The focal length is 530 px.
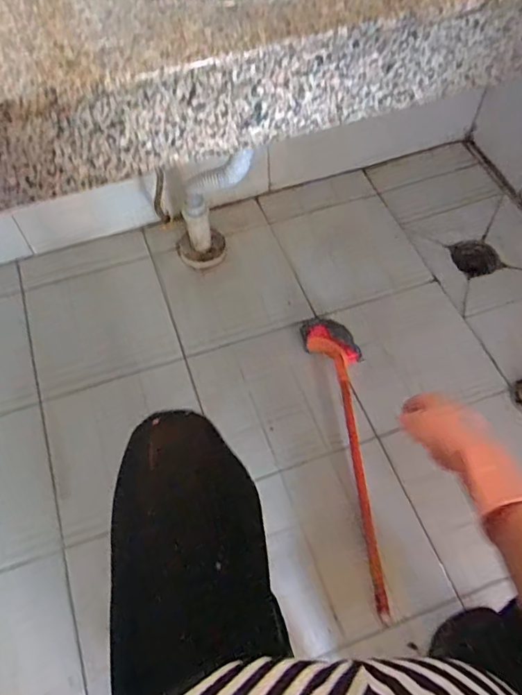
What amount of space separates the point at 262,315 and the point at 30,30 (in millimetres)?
829

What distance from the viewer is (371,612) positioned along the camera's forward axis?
0.870 meters

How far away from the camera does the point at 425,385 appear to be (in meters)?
1.080

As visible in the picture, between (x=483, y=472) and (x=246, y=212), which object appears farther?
(x=246, y=212)

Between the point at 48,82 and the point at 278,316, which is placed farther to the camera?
the point at 278,316

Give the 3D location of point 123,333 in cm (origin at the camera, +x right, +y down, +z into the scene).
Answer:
(-30.5, -3.0, 117.3)

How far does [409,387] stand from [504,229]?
56.0 cm

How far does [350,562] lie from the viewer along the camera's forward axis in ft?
2.988

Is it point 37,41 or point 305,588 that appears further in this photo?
point 305,588

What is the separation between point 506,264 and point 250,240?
639 mm

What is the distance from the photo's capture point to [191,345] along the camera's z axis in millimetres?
1175

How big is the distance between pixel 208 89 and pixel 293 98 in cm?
8.7

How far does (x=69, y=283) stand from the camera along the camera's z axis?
1.221m

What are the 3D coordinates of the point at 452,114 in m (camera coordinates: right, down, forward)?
(0.524, -0.640, 1.453)

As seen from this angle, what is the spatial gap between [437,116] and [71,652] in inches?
59.56

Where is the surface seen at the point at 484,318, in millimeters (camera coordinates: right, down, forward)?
(499, -66, 1184)

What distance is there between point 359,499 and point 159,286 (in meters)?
0.645

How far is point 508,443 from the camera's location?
40.92 inches

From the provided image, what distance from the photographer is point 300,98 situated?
1.640 ft

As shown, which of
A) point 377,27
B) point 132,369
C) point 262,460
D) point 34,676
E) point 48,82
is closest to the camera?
point 48,82

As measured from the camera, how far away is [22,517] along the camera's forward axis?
95.5 centimetres

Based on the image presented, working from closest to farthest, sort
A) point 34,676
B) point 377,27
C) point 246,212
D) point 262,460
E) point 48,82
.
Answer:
1. point 48,82
2. point 377,27
3. point 34,676
4. point 262,460
5. point 246,212

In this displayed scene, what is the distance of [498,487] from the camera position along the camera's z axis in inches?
21.16
